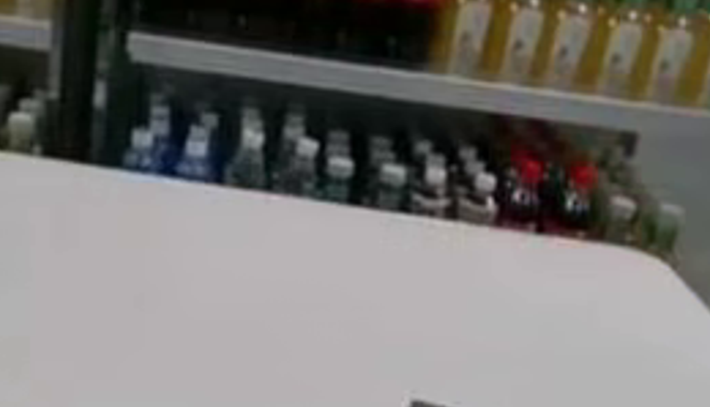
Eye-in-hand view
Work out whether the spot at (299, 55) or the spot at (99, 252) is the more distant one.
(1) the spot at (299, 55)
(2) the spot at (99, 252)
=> (1) the spot at (299, 55)
